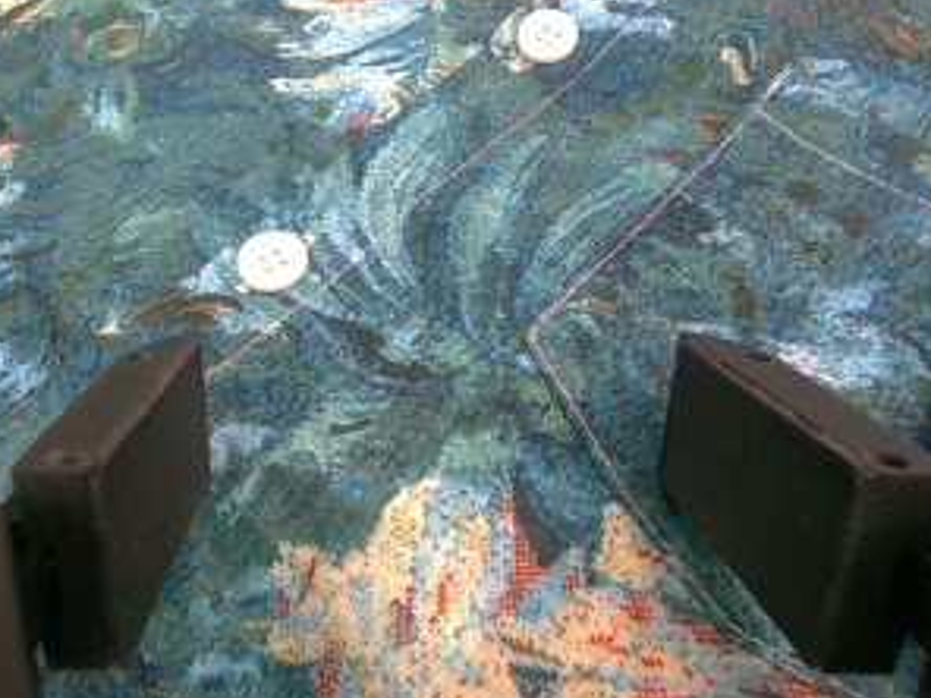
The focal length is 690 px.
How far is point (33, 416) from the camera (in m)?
0.112
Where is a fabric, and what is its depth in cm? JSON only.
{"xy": [14, 136], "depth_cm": 14.8}
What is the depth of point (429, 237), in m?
0.125
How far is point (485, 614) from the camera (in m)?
0.094
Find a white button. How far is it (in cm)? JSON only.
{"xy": [545, 29], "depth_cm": 15.3}
